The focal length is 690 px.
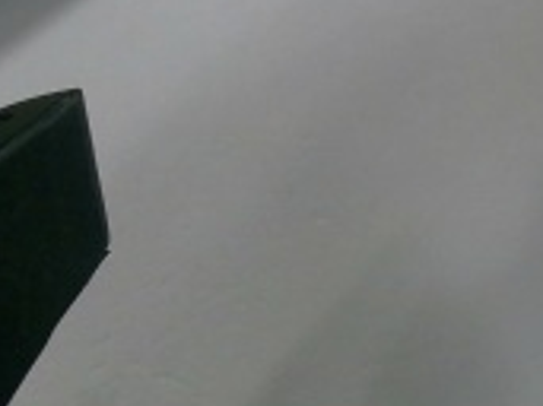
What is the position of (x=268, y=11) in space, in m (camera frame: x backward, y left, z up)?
(-0.188, 0.001, 0.053)

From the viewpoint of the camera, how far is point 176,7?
195 millimetres

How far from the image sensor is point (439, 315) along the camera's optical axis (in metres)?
0.139

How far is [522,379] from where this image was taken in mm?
130

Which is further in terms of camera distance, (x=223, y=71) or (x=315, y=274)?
(x=223, y=71)

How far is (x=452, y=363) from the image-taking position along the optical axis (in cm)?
13.4

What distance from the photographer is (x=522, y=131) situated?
0.506ft

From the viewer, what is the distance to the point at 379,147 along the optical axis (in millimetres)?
160

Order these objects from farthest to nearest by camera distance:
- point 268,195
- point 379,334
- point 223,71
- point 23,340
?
1. point 223,71
2. point 268,195
3. point 379,334
4. point 23,340

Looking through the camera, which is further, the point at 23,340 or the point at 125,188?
the point at 125,188

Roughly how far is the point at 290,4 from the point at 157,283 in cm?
8.3

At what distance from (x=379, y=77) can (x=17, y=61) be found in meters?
0.100

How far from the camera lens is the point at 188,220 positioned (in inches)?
6.36

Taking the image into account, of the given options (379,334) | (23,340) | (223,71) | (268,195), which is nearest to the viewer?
(23,340)

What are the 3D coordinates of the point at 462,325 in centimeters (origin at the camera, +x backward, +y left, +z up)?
(-13.7, -3.8, -2.5)

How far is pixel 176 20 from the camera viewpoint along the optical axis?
0.632 ft

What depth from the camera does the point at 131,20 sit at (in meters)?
0.196

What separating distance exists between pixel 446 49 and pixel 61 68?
0.103 meters

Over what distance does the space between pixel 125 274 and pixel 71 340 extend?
0.017 meters

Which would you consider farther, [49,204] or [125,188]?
[125,188]

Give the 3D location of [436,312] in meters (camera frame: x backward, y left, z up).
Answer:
(-0.139, -0.034, -0.022)

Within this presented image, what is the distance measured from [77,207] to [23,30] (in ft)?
0.425
